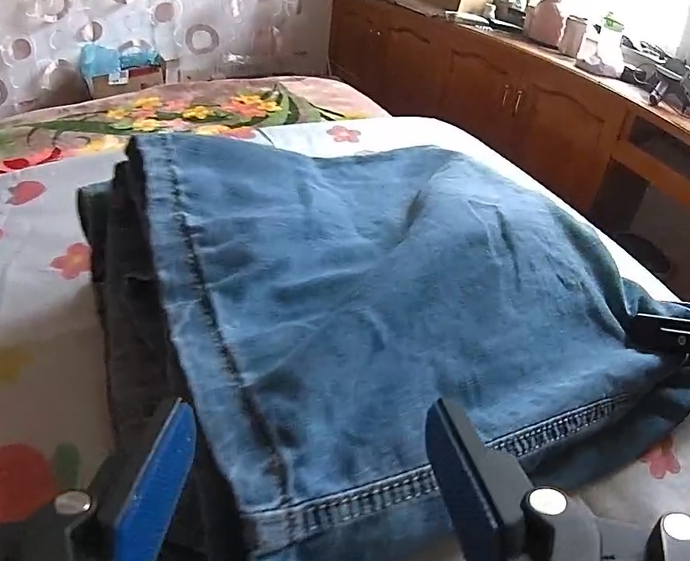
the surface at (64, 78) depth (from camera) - 158 centimeters.
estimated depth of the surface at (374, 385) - 16 centimeters.
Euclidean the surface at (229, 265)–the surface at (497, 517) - 14 centimeters.
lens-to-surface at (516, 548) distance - 7 centimeters.
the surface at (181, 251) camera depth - 17 centimeters.
